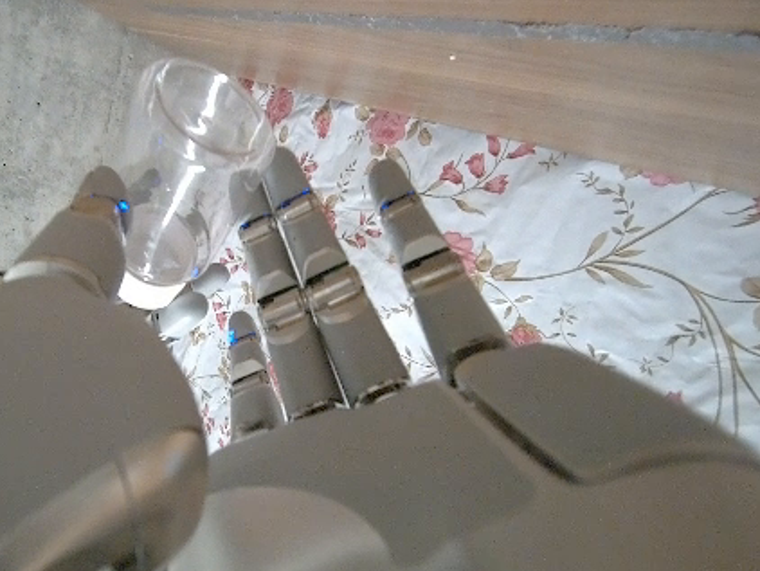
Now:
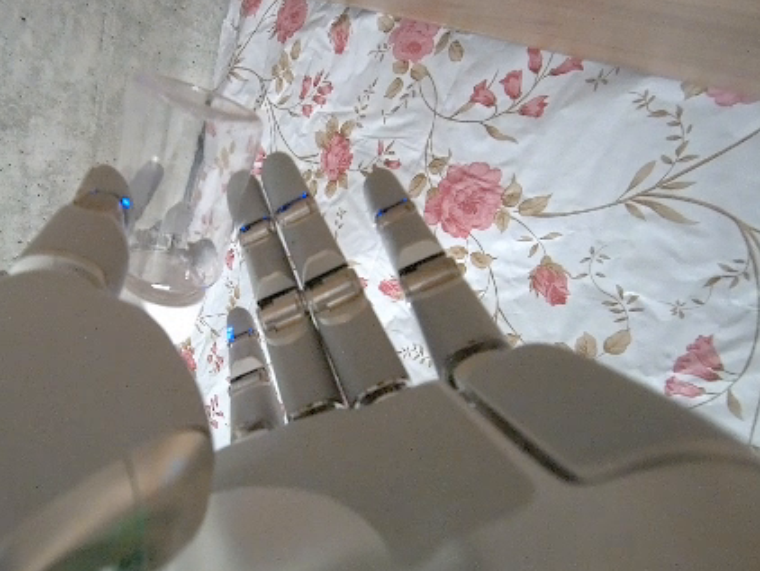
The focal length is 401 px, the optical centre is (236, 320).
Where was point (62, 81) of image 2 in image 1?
[69, 157]
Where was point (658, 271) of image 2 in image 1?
[623, 330]
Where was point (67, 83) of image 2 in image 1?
[74, 159]
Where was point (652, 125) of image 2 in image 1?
[600, 201]
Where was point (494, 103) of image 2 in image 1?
[461, 181]
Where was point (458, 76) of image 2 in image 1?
[428, 158]
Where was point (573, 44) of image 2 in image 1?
[524, 133]
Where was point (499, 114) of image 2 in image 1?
[467, 190]
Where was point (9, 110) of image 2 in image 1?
[19, 181]
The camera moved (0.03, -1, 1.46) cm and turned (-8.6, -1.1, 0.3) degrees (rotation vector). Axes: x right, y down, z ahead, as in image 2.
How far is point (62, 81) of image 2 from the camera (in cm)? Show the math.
In image 1: (69, 157)
Lens distortion: small, but non-square pixels can throw off triangulation
Depth: about 65.6 cm
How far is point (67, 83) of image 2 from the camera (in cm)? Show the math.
In image 1: (74, 159)
Lens distortion: small, but non-square pixels can throw off triangulation
Depth: about 66.2 cm
